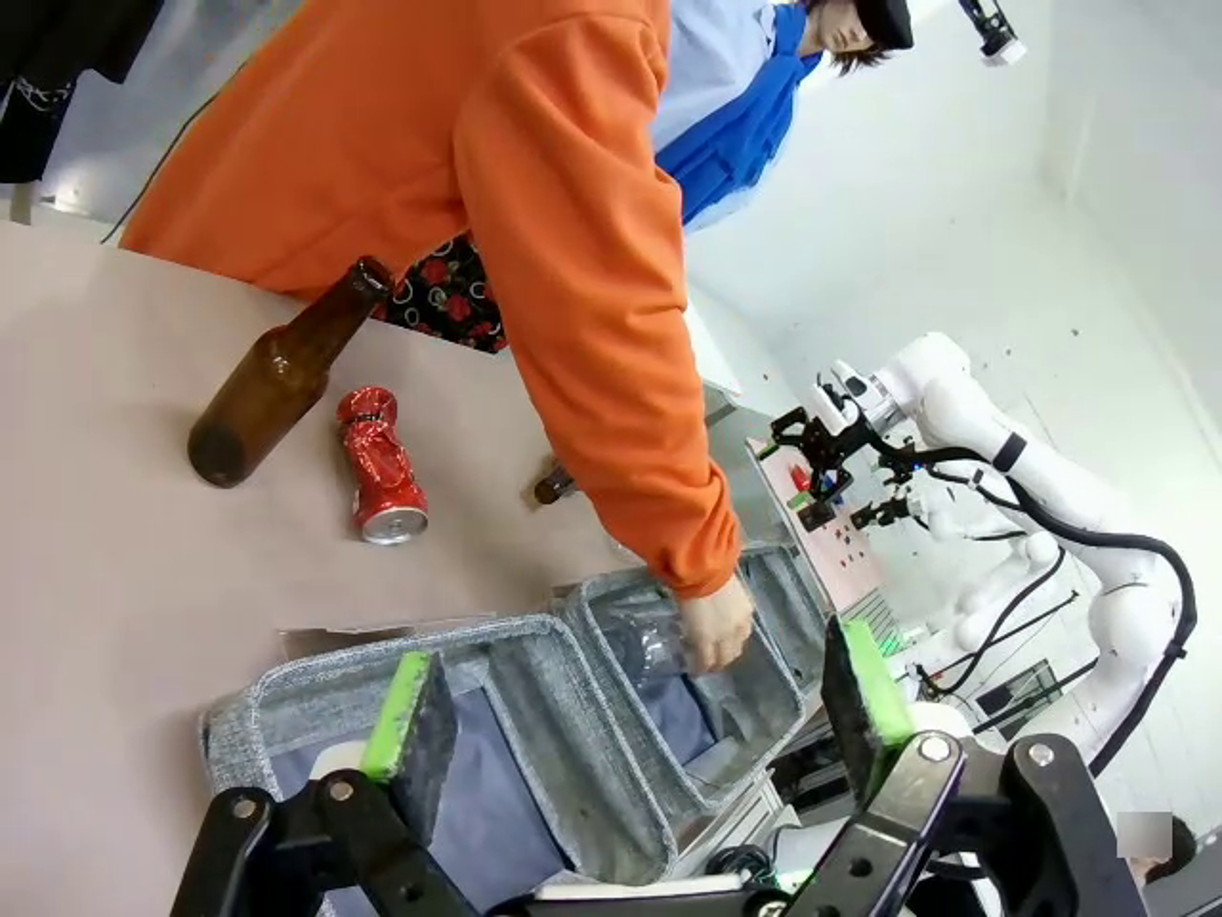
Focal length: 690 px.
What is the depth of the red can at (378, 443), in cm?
55.1
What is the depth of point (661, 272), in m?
0.46
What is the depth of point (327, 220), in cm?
50.9
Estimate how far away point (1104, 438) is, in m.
2.90
